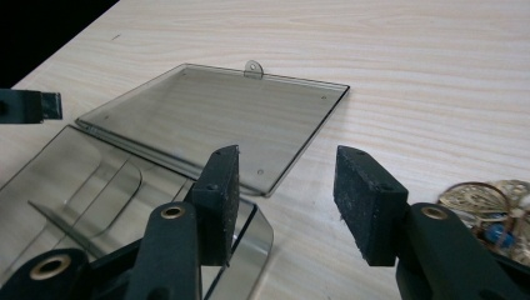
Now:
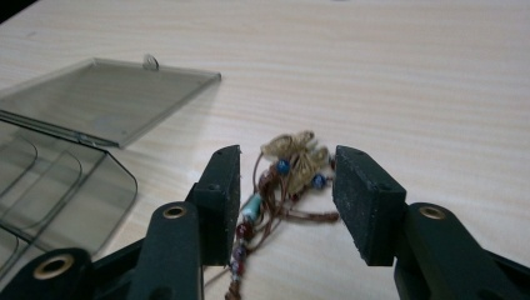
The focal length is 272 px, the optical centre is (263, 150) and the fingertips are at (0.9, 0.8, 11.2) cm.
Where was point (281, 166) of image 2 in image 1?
[500, 236]
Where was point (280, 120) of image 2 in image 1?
[452, 155]
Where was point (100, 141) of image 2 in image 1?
[247, 191]
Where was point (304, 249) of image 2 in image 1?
out of view
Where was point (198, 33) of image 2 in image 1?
[303, 32]
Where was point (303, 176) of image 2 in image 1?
out of view
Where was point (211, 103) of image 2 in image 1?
[343, 124]
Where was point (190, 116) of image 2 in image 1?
[319, 141]
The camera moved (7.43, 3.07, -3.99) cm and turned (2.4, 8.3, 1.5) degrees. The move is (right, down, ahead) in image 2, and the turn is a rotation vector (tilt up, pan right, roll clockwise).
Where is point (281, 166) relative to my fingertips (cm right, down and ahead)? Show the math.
Match in image 1: (500, 236)
Lens distortion: small
Without the rotation = (500, 236) rotated by (-2.4, -8.3, -1.5) degrees = (442, 234)
Shift in x = 442 - 281 = 161 px
Pixels from centre = 442 - 263 = 179 px
Depth = (focal length · move right - pixels from centre · move ahead) / shift = (272 · 7.43 - 179 · (-3.99)) / 161 = (2020.96 - (-714.21)) / 161 = 2735.17 / 161 = 17.0 cm
Right of the camera = (x - centre x) · depth / focal length = (281 - 263) · 17.0 / 272 = 1.1 cm
Down from the camera = (y - centre y) · depth / focal length = (166 - 150) · 17.0 / 272 = 1.0 cm
Offset = (right, down, depth) - fingertips = (1.1, 1.0, 17.0) - (0.9, 0.8, 11.2) = (0.2, 0.2, 5.8) cm
Between the fingers? no
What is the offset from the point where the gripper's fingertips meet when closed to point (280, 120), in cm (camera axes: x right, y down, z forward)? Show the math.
Match in image 1: (452, 155)
Lens distortion: small
Without the rotation = (452, 155) rotated by (-2.4, -8.3, -1.5) degrees = (399, 161)
Shift in x = 399 - 280 = 119 px
Pixels from centre = 399 - 263 = 136 px
Depth = (focal length · move right - pixels from centre · move ahead) / shift = (272 · 7.43 - 136 · (-3.99)) / 119 = (2020.96 - (-542.64)) / 119 = 2563.6 / 119 = 21.5 cm
Right of the camera = (x - centre x) · depth / focal length = (280 - 263) · 21.5 / 272 = 1.3 cm
Down from the camera = (y - centre y) · depth / focal length = (120 - 150) · 21.5 / 272 = -2.4 cm
Offset = (right, down, depth) - fingertips = (1.3, -2.4, 21.5) - (0.9, 0.8, 11.2) = (0.4, -3.2, 10.3) cm
Between the fingers? no
